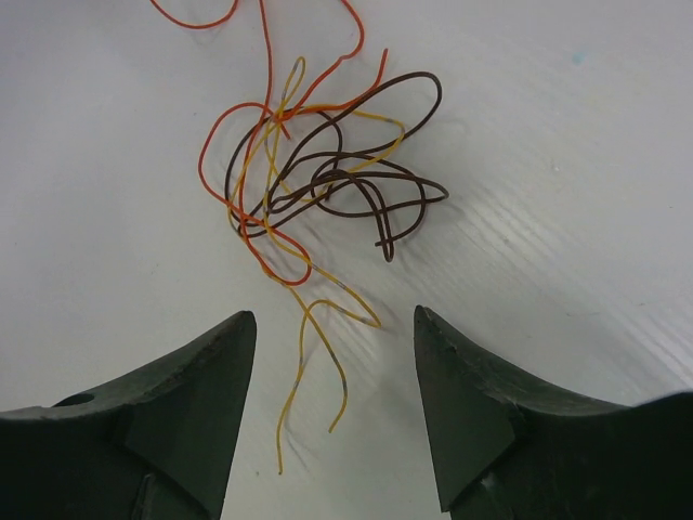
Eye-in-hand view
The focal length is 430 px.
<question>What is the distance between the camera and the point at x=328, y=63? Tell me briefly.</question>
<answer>In this image, the depth of the point at x=328, y=63 is roughly 21.2 centimeters.</answer>
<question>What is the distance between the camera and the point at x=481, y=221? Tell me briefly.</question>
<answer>In this image, the depth of the point at x=481, y=221 is roughly 17.5 centimeters.</answer>
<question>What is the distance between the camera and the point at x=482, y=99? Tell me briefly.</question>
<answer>In this image, the depth of the point at x=482, y=99 is roughly 17.9 centimeters.</answer>
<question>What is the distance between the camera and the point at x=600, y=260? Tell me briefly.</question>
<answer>In this image, the depth of the point at x=600, y=260 is roughly 15.6 centimeters.</answer>
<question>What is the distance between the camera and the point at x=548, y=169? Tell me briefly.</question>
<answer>In this image, the depth of the point at x=548, y=169 is roughly 16.6 centimeters.</answer>
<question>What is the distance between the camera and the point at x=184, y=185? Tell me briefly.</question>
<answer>In this image, the depth of the point at x=184, y=185 is roughly 24.7 centimeters.</answer>
